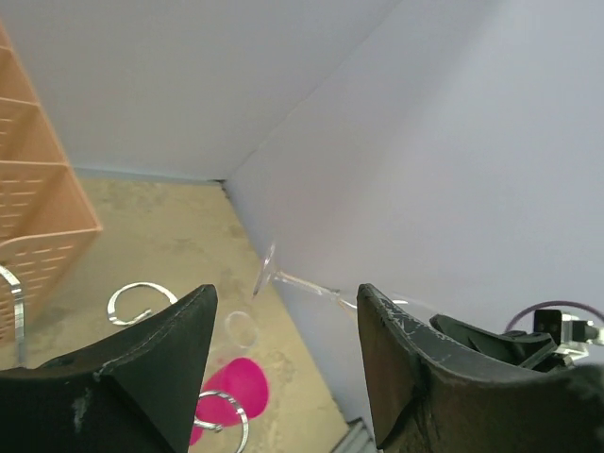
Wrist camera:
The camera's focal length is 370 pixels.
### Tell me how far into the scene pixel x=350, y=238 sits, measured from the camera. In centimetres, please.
Its depth is about 87.7 cm.

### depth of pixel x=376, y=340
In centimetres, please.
I'd say 11.0 cm.

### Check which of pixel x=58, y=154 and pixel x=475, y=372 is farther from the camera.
That's pixel x=58, y=154.

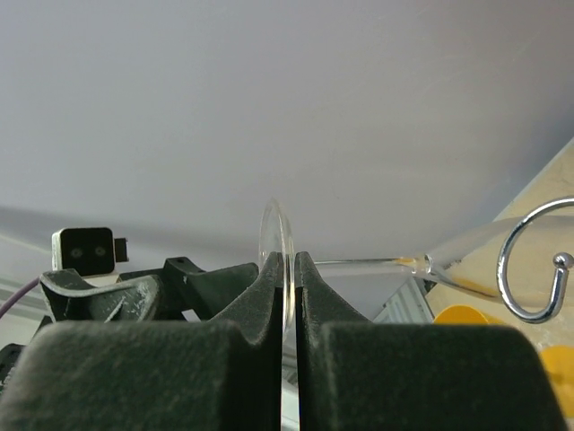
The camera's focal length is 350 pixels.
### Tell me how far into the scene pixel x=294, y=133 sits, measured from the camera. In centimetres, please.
Its depth is about 51.9 cm.

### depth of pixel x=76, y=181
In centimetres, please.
I'd say 58.1 cm.

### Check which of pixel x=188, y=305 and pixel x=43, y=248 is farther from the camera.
That's pixel x=43, y=248.

